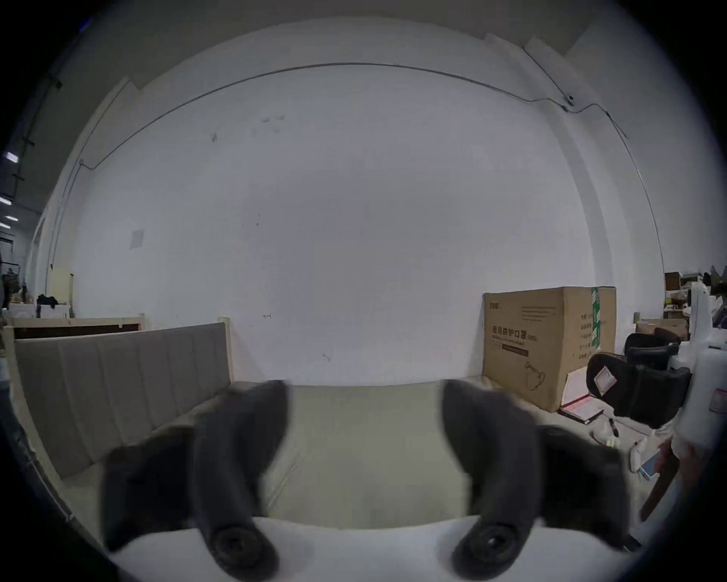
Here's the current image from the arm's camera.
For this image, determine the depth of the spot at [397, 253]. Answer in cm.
Around 116.7 centimetres.
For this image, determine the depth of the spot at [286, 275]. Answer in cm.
Around 114.0 centimetres.
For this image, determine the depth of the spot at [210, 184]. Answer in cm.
Around 115.6 centimetres.
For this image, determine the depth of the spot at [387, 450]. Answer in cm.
Around 52.9 centimetres.
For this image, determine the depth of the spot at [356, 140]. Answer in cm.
Around 119.8 centimetres.
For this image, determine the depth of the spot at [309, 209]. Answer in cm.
Around 116.5 centimetres.
